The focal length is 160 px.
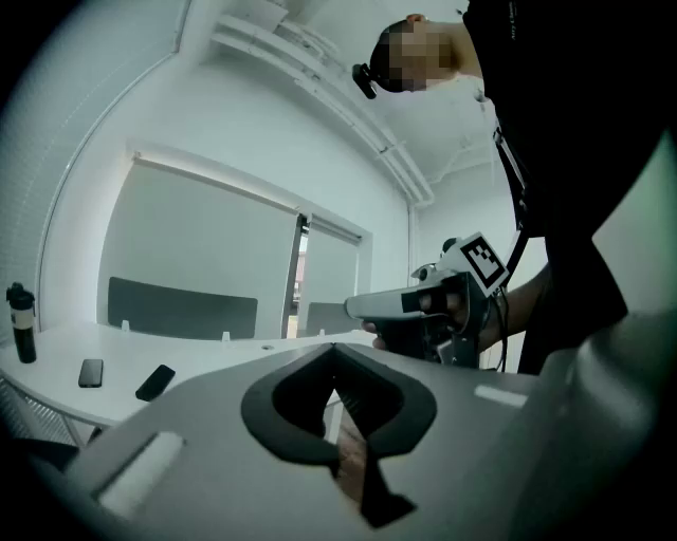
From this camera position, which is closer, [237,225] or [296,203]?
[237,225]

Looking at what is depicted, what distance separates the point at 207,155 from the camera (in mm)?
660

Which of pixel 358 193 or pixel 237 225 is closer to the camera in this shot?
pixel 237 225

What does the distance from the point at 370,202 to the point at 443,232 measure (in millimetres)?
1243

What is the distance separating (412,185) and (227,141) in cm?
216.1

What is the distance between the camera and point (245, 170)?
32.52 inches

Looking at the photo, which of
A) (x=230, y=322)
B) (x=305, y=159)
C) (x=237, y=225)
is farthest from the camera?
(x=305, y=159)

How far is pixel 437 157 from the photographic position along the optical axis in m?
1.67

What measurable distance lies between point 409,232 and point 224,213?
2325 millimetres

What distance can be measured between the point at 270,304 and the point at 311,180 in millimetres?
998

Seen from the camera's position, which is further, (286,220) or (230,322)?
(286,220)

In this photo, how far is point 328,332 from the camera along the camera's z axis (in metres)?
1.12

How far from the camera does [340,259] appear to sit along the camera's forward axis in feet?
4.98

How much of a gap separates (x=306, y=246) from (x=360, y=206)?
711 mm

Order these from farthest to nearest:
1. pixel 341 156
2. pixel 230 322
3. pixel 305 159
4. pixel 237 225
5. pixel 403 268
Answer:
pixel 403 268
pixel 341 156
pixel 305 159
pixel 237 225
pixel 230 322

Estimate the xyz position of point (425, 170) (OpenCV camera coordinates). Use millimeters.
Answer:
(1283, -1451, 1929)

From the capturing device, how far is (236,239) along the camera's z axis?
92.0 centimetres

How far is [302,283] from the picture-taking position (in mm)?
1234

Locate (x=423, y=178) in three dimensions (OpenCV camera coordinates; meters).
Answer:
(1.149, -1.232, 1.807)

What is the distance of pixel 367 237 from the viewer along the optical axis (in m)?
1.68

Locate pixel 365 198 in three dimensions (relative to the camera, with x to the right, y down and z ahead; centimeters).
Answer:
(29.8, -76.9, 160.0)

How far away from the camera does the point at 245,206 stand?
956 mm

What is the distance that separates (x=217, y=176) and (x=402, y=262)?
2.16m
